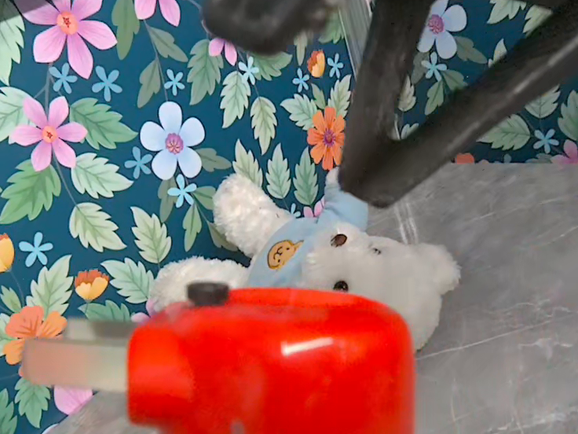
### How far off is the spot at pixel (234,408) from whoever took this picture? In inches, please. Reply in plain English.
From the viewpoint of this photo, the spot at pixel (234,408) is 2.4 in away.

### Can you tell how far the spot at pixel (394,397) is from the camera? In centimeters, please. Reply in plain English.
Along the camera's viewing axis, the spot at pixel (394,397) is 6.6 cm out.

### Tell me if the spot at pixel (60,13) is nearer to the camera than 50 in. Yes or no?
yes

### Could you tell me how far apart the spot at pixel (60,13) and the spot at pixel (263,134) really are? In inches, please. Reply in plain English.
A straight line from the spot at pixel (60,13) to the spot at pixel (263,134) would be 10.8 in long.

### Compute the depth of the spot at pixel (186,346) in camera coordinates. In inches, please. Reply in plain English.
The estimated depth of the spot at pixel (186,346) from the camera is 2.5 in.

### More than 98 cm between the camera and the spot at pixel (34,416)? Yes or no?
no

